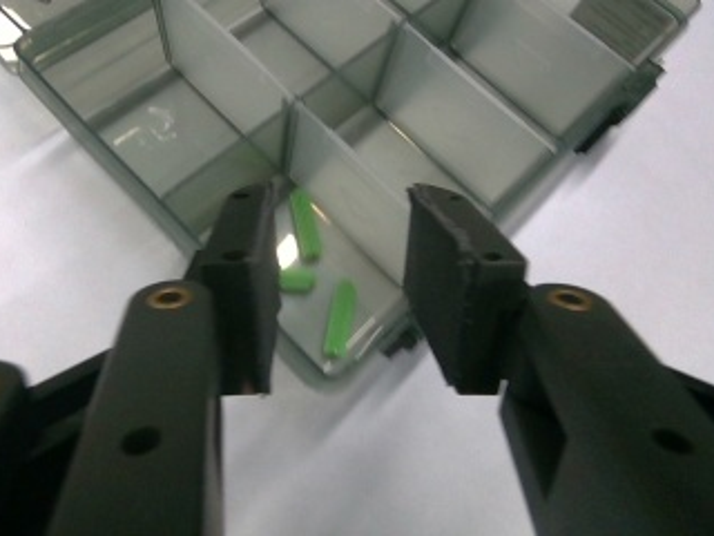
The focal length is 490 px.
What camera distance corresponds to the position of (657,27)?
0.636 feet

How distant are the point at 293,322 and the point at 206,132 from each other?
0.256 feet

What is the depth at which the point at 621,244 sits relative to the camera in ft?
0.641

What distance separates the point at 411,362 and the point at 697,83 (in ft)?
0.640

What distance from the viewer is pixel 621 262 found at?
0.631 ft

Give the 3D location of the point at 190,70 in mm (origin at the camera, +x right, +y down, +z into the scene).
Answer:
(-61, -72, 172)

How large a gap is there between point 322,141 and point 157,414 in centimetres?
10.5

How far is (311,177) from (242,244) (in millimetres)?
84

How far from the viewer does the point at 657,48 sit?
7.09 inches

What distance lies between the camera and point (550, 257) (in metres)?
0.187

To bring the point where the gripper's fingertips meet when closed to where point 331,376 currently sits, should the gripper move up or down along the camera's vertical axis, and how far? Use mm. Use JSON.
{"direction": "down", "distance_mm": 30}

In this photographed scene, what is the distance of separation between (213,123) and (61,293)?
0.080m

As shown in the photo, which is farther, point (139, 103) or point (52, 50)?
point (139, 103)

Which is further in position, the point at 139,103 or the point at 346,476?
the point at 139,103

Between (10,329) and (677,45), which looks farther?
(677,45)

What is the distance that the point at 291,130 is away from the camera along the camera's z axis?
146 mm

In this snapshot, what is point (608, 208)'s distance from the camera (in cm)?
20.0

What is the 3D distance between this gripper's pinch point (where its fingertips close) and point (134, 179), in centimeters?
5.7

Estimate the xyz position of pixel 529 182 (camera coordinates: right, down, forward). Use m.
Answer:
(0.050, -0.025, 0.145)

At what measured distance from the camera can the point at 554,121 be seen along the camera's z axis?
202mm

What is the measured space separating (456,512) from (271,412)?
0.064 metres

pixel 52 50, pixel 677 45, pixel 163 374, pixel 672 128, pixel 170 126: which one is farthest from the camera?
pixel 677 45

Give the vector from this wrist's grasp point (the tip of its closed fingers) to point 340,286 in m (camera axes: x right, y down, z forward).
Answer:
(-0.001, 0.011, 0.056)

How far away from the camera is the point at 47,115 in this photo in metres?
0.165

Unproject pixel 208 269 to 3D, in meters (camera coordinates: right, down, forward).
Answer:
(-0.024, 0.000, 0.077)

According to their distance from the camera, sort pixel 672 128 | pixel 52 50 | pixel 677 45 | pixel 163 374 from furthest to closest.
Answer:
pixel 677 45
pixel 672 128
pixel 52 50
pixel 163 374

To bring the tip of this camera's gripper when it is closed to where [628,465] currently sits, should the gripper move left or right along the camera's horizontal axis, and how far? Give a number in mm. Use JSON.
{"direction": "right", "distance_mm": 32}
